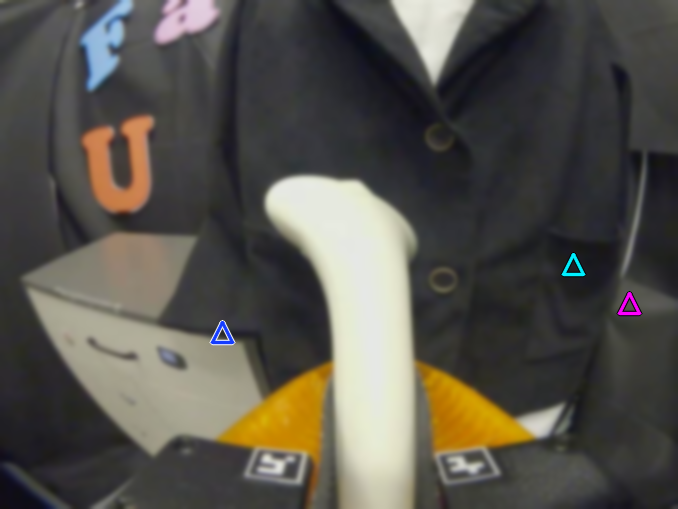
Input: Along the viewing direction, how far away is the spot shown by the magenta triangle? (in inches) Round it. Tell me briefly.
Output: 25 in, roughly.
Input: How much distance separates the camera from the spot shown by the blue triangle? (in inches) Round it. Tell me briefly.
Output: Estimated at 12 in.
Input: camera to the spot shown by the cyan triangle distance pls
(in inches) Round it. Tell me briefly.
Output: The camera is 9 in from the spot shown by the cyan triangle.
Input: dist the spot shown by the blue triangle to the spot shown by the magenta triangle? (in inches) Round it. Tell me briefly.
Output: About 38 in.
